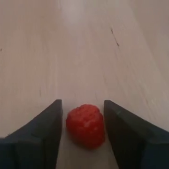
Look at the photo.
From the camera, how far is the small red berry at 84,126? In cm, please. Roughly 9.1 cm from the viewpoint.
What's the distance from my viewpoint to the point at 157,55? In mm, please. I'd say 137 mm.
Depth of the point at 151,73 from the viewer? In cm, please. 12.9 cm.
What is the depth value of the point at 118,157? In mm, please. Maybe 85 mm.
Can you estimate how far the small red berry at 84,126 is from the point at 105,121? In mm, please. ~18 mm
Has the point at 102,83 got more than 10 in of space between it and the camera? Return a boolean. false
